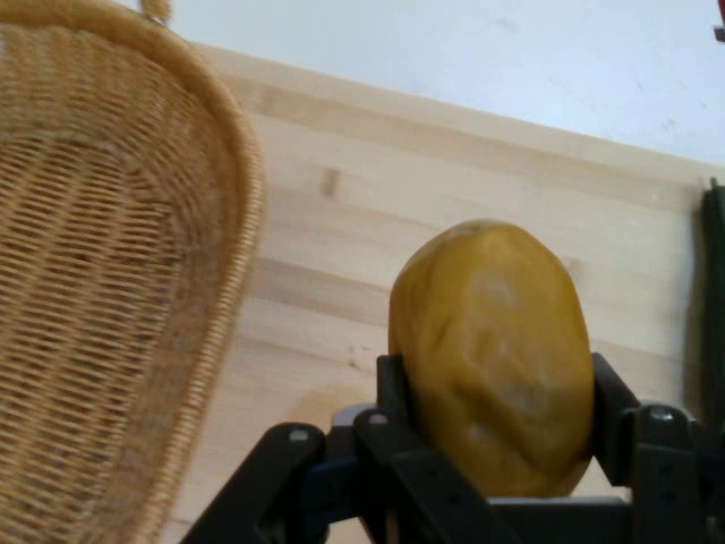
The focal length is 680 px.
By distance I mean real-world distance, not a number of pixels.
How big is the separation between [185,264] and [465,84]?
0.217m

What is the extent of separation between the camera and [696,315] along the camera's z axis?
0.387m

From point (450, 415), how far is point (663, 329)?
0.887 feet

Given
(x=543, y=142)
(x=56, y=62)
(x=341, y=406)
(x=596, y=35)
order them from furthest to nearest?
(x=596, y=35) → (x=543, y=142) → (x=56, y=62) → (x=341, y=406)

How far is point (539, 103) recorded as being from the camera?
448 millimetres

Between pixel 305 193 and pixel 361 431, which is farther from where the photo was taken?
pixel 305 193

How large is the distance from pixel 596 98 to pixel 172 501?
35.7cm

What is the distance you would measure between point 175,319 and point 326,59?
8.07 inches

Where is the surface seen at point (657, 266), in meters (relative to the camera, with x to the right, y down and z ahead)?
(0.170, -0.003, 0.398)

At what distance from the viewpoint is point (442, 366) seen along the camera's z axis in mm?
156

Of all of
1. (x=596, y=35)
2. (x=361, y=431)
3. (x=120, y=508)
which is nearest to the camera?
(x=361, y=431)

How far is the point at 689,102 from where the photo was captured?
45.6 centimetres

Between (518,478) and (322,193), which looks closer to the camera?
(518,478)

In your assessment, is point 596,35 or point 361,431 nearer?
point 361,431

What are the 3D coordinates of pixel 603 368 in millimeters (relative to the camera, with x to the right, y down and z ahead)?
(58, 24, 168)

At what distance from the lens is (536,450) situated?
15.1cm

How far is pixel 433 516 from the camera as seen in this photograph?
98mm

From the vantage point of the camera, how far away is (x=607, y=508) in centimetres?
11.1

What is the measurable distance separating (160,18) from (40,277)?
14.8cm

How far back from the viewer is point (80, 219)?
377mm

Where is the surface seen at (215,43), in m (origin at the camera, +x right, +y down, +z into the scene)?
(-0.097, -0.149, 0.452)

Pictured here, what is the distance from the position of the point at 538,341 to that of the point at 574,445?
0.080ft

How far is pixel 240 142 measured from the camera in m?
0.330
